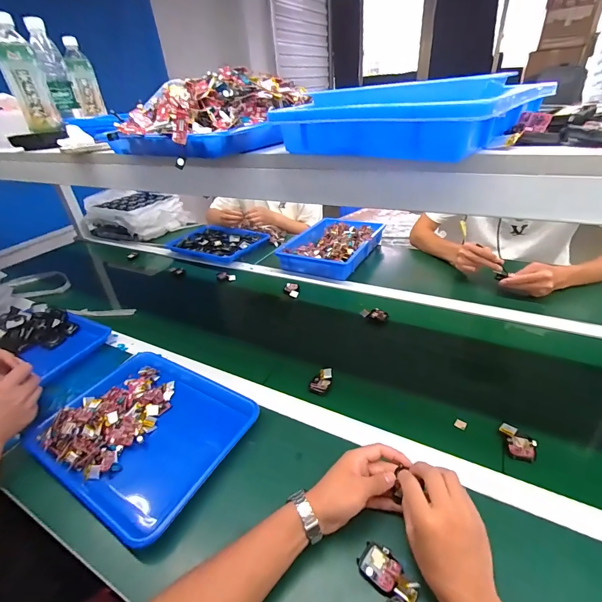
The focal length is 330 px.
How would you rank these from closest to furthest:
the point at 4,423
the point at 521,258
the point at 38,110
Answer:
the point at 4,423 < the point at 38,110 < the point at 521,258

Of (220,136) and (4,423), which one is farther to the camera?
(4,423)

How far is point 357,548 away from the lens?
396 mm

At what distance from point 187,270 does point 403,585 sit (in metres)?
0.935

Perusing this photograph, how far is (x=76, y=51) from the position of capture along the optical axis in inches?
31.84

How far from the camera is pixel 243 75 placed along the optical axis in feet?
1.432

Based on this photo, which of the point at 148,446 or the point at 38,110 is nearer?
the point at 148,446

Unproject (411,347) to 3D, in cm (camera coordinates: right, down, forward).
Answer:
(26.9, 11.4, 81.2)

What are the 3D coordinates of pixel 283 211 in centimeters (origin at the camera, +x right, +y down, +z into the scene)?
(-6.8, -35.3, 131.2)

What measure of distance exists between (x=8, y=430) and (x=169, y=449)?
0.237 metres

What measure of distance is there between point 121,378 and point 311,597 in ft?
1.662

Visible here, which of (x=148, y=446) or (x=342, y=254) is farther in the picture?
(x=342, y=254)

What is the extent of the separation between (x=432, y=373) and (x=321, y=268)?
15.42 inches

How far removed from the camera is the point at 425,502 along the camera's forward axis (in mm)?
353

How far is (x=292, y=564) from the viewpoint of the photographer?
15.08 inches

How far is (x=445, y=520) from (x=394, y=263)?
86.0cm

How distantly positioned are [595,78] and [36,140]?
932 millimetres

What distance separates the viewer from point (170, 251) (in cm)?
119.0

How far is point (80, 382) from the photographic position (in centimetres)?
68.5

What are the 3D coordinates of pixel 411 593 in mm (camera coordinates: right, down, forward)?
(118, 311, 354)

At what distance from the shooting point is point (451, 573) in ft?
1.026

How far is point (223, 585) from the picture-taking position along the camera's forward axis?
0.346 meters

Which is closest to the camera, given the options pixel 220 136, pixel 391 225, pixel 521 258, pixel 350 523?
pixel 220 136
